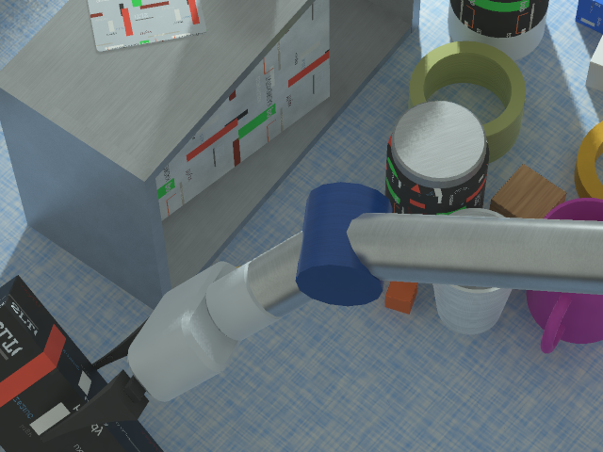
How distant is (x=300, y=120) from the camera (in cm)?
179.6

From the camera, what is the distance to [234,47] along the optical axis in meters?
1.578

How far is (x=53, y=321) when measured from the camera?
1572mm

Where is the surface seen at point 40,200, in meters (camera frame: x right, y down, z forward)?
(-0.216, -0.021, 1.694)

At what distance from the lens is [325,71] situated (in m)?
1.766

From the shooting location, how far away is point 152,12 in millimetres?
1594

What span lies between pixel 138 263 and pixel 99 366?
109mm

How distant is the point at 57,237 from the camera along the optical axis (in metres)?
1.736

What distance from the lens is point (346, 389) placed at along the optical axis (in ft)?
5.517

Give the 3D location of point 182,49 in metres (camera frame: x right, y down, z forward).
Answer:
(-0.092, -0.136, 1.577)

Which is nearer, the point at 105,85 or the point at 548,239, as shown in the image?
the point at 548,239

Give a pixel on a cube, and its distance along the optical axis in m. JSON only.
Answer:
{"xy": [400, 296], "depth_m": 1.698}

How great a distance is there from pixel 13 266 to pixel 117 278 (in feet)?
0.308

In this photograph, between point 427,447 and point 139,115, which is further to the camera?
point 427,447

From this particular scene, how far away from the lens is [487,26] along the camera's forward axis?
1.790m

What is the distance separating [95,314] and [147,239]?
139 millimetres

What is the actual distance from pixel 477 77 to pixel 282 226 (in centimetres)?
22.4

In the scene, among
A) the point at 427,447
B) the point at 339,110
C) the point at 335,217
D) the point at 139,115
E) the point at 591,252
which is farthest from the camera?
the point at 339,110
